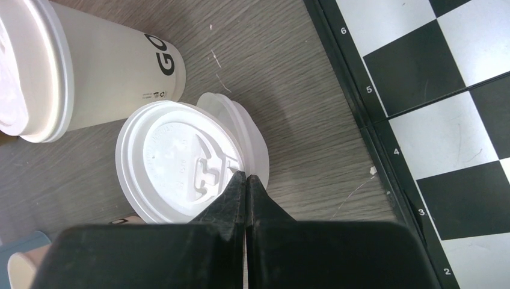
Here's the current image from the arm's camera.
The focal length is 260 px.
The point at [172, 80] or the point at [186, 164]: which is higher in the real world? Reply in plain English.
Of the point at [172, 80] and the point at [186, 164], the point at [186, 164] is higher.
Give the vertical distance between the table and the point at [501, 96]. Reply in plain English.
Relative to the table, the height of the point at [501, 96] is 0.8 inches.
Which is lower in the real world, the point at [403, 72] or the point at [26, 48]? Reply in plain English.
Of the point at [403, 72] and the point at [26, 48], the point at [403, 72] is lower.
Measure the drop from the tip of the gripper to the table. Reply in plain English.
The tool tip's height over the table is 2.3 inches.
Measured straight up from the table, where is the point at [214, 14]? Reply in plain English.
The point at [214, 14] is 0.0 inches above the table.
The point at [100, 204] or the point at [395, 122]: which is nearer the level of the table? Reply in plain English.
Of the point at [100, 204] and the point at [395, 122], the point at [100, 204] is lower.
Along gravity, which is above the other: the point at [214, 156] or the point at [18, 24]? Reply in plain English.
The one that's higher is the point at [18, 24].
